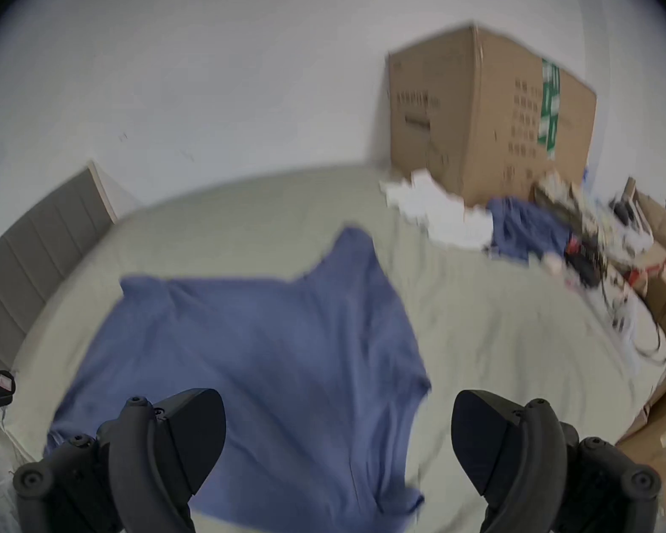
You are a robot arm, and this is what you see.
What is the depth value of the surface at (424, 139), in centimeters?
about 67.3 centimeters
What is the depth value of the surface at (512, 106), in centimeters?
about 38.6 centimeters
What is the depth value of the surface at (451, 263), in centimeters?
about 44.1 centimeters
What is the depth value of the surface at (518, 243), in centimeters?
about 46.0 centimeters
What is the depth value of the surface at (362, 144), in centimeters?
about 101.6 centimeters
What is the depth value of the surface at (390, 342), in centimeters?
about 30.9 centimeters
